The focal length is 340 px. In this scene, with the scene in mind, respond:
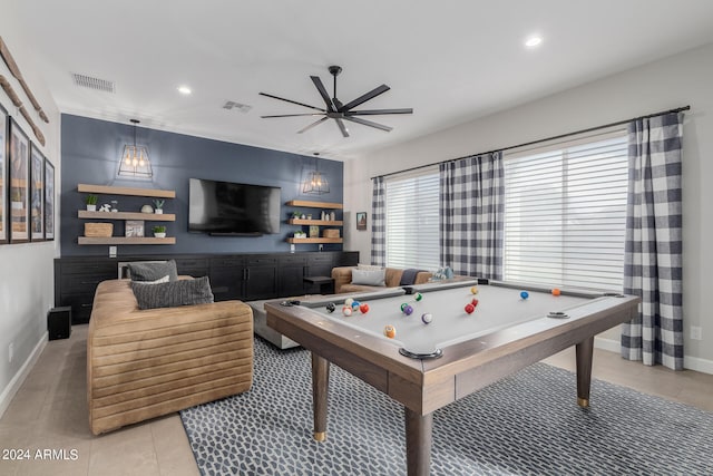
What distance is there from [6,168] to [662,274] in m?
5.23

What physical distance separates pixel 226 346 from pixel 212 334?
0.14 m

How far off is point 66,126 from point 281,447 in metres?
5.21

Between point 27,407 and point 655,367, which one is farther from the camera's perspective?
point 655,367

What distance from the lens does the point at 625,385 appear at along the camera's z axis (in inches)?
107

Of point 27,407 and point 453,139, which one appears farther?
point 453,139

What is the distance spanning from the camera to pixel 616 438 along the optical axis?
1979 mm

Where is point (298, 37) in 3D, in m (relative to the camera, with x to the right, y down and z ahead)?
(-0.49, -1.67, 2.85)

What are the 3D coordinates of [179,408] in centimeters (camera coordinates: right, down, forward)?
(-114, 110, 221)

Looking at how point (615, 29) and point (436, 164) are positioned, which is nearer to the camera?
point (615, 29)

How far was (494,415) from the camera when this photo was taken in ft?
7.37

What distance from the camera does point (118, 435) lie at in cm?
199

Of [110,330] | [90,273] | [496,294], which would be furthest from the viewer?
[90,273]

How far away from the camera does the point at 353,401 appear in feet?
7.93

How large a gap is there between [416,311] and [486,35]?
2352 mm

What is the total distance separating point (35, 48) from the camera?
3.03 m

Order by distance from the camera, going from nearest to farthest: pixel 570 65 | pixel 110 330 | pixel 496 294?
pixel 110 330 < pixel 496 294 < pixel 570 65

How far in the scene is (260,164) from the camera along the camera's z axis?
6.25 metres

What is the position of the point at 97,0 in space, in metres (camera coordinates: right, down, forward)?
(-1.85, -1.70, 2.44)

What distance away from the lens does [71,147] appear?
184 inches

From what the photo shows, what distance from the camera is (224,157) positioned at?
5.88 m

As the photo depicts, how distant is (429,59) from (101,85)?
3544 mm

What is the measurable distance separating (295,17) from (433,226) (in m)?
3.69
